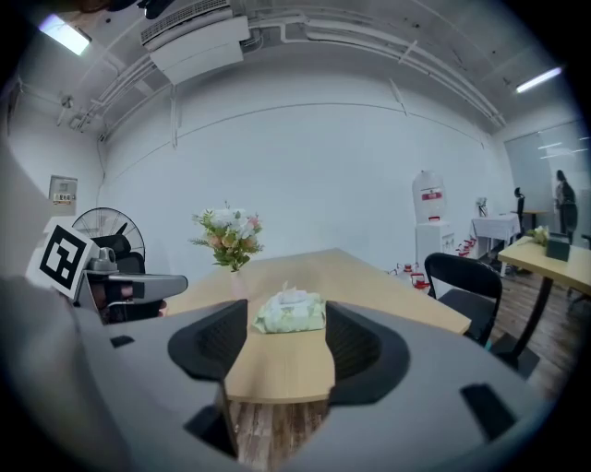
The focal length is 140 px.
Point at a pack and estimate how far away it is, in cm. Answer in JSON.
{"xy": [291, 312], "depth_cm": 29.7}
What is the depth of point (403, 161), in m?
1.043
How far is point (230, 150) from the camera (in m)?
1.046
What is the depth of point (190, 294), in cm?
56.2
